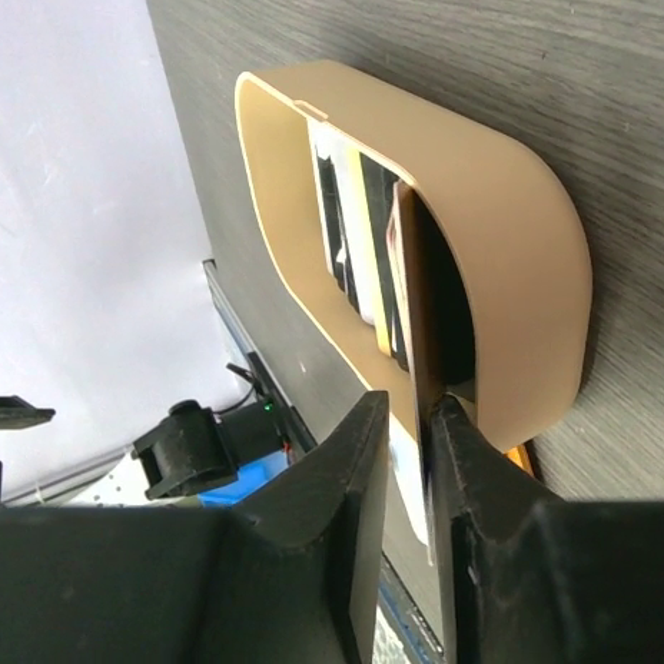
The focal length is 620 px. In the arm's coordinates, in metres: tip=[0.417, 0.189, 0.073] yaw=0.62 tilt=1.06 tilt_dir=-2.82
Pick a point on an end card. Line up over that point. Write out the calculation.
End card: at (418, 306)
Going straight down, the gripper lands at: (520, 358)
Error right in the picture: about -0.002 m
Error up in the picture: about 0.025 m
Picture right, in the arm's axes = (cos(yaw), sin(yaw)) = (cos(0.62), sin(0.62)) = (0.814, 0.581)
Picture up, in the arm's axes = (-sin(yaw), cos(yaw)) = (-0.581, 0.814)
Move = error right * picture right + error up * picture up = -0.002 * (0.814, 0.581) + 0.025 * (-0.581, 0.814) = (-0.016, 0.019) m
New position = tip + move = (0.417, 0.189) + (-0.016, 0.019) = (0.401, 0.208) m
Length of the move = sqrt((-0.016)^2 + 0.019^2) = 0.025 m
Lined up before moving (within 0.02 m)? 0.025 >= 0.02, so no
